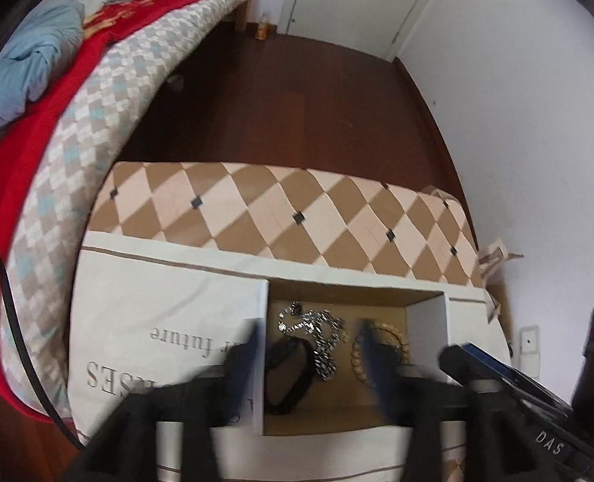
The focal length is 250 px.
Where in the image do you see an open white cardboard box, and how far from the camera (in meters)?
(427, 328), 0.227 meters

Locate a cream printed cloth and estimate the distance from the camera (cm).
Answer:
(165, 328), 21.2 cm

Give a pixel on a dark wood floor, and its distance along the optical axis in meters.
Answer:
(307,104), 1.060 meters

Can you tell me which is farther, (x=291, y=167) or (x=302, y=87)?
(x=302, y=87)

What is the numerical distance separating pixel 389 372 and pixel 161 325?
21.8 cm

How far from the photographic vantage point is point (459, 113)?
954mm

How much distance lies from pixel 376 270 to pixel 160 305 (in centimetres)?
24.4

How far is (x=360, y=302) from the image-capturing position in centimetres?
24.9

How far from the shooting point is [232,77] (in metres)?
1.054

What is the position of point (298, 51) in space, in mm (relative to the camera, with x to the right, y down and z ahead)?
(-7, -1261, 1303)

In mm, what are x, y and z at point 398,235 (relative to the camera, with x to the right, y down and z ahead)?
(134, -9, 310)

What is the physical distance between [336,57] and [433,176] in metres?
1.074

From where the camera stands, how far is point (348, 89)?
3.942 ft

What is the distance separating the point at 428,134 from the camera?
1214mm

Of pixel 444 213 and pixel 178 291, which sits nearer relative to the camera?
pixel 178 291

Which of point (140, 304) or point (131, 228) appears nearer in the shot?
point (140, 304)

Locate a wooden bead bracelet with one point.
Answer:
(397, 338)

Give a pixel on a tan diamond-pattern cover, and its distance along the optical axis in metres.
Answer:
(287, 214), 0.287 metres

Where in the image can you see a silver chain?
[321, 336]

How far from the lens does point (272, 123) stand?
0.960m

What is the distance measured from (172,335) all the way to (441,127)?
1.472m

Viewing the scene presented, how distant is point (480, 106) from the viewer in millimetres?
802

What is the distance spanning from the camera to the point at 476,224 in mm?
868
